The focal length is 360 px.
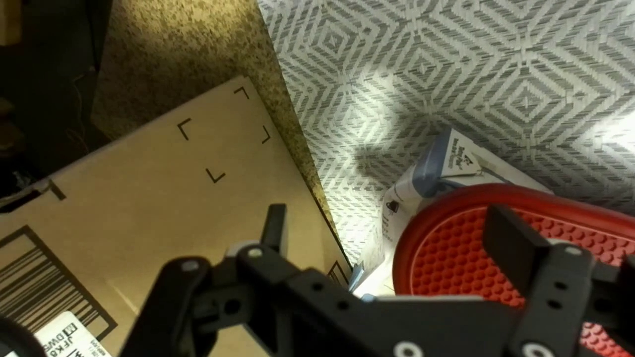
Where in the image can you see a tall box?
(168, 163)

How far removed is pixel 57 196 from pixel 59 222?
0.047ft

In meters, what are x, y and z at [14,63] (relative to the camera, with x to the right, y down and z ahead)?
(-1.801, -0.685, 2.146)

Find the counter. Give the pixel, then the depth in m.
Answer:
(199,44), 0.338 m

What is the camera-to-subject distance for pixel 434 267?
220 millimetres

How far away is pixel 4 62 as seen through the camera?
2194 mm

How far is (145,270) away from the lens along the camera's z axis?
0.23 m

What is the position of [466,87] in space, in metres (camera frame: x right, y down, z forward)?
(0.102, -0.064, 0.252)

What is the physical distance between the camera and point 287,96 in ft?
1.07

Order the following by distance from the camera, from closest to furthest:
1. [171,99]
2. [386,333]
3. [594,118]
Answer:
[386,333]
[594,118]
[171,99]

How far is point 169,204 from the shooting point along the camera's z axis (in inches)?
9.87

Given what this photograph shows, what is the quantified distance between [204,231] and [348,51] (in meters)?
0.17

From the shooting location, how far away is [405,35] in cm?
25.1

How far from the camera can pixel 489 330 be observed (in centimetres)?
8.5

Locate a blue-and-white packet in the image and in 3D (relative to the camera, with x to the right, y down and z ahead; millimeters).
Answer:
[447, 165], at (81, -9, 233)

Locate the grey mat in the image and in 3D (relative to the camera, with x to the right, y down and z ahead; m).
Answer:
(447, 64), at (0.087, -0.079, 0.250)

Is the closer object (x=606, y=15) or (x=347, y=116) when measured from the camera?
(x=606, y=15)

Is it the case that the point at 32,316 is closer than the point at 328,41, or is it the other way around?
the point at 32,316

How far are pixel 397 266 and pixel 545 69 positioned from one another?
153 millimetres

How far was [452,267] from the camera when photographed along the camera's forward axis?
21.8 centimetres

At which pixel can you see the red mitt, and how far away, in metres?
(454,248), 0.214 metres

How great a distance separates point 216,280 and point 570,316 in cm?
9.1
